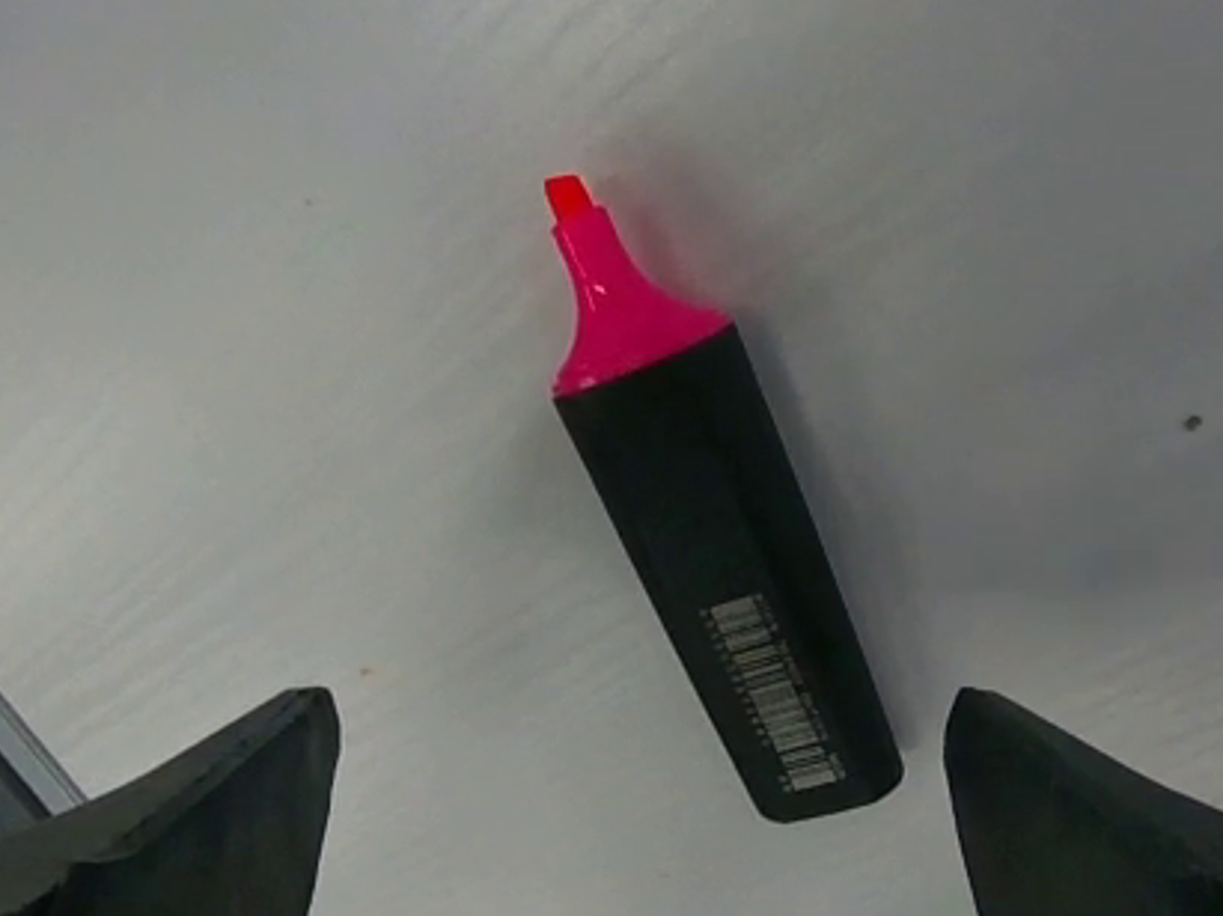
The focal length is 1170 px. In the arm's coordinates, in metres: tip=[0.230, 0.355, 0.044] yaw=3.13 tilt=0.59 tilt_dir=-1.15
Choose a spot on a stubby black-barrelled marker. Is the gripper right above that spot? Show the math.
Stubby black-barrelled marker: at (656, 388)
Where the gripper would land: (678, 644)
Offset right in the image ~ -0.002 m
Offset up in the image ~ 0.038 m
Image right, in the arm's axes = (cos(yaw), sin(yaw)) = (cos(3.13), sin(3.13)) = (-1.000, 0.012)
Image up, in the arm's axes = (-sin(yaw), cos(yaw)) = (-0.012, -1.000)
Move = offset right * image right + offset up * image up = -0.002 * (-1.000, 0.012) + 0.038 * (-0.012, -1.000) = (0.002, -0.038) m
Target = tip + move = (0.230, 0.355) + (0.002, -0.038) = (0.232, 0.317) m
Distance to move = sqrt(0.002**2 + (-0.038)**2) = 0.038 m
Lined up (within 0.02 m)? 0.038 >= 0.02, so no
